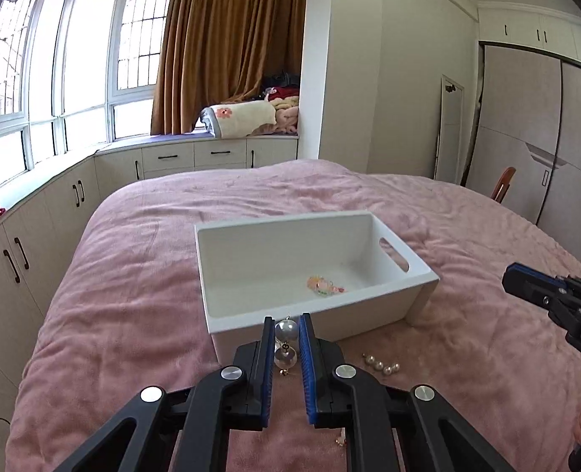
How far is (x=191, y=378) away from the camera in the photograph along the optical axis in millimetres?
238

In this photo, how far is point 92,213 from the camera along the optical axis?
1.268 m

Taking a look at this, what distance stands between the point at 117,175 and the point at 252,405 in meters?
1.840

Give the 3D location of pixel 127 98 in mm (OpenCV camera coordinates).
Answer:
(-1368, -1221, 1657)

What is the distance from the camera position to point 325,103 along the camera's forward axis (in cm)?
138.7

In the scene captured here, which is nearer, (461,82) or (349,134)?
(349,134)

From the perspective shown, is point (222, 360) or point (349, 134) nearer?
point (222, 360)

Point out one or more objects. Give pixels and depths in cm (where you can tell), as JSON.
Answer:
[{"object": "pink bedspread", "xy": [133, 305], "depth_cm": 31.0}, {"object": "white box", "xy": [313, 318]}, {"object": "pearl earring", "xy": [286, 331], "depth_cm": 11.5}, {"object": "wardrobe", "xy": [553, 158]}]

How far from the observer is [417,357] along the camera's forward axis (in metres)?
0.292

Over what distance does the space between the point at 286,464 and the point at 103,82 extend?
2651 mm

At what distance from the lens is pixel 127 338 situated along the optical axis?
26.5 centimetres

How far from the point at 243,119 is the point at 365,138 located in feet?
2.640

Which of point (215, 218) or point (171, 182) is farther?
point (171, 182)

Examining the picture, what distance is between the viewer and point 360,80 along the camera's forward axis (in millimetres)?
1368

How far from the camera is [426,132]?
6.043 feet

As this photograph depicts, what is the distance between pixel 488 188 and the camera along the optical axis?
194.8 centimetres

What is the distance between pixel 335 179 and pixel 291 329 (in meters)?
0.683

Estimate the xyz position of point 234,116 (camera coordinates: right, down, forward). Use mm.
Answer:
(-356, -789, 1532)
